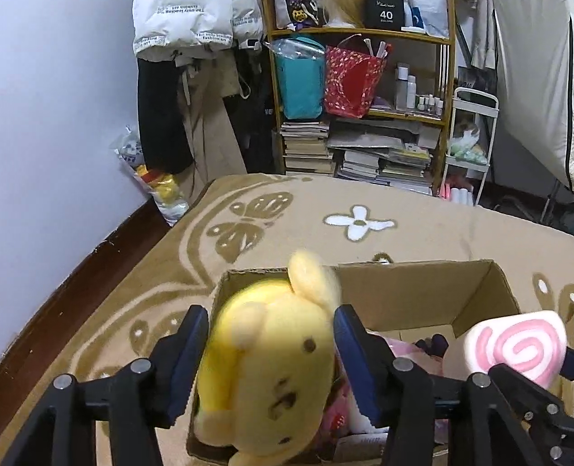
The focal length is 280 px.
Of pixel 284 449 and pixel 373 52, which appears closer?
pixel 284 449

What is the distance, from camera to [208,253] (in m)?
0.420

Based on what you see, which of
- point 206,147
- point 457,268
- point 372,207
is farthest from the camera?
point 206,147

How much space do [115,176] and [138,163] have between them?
14.2 cm

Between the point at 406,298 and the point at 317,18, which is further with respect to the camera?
the point at 317,18

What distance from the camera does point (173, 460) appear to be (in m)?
0.180

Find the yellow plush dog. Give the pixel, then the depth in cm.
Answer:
(271, 379), 9.9 cm

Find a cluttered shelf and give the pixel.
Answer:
[366, 93]

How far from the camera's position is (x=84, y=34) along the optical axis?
2.136 feet

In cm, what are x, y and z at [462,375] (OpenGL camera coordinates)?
(10.0, -7.8, -11.9)

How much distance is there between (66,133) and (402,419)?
1163 millimetres

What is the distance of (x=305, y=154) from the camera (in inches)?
44.39

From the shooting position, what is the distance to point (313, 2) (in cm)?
79.4

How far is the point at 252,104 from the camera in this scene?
1105mm

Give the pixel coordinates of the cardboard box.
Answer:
(402, 288)

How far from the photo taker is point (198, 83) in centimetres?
89.2

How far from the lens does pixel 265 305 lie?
10.8 cm

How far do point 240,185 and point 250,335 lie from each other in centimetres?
51.7

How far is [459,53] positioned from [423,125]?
0.444 m

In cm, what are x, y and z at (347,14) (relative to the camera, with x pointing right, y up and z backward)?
(23.7, 81.5, -79.3)
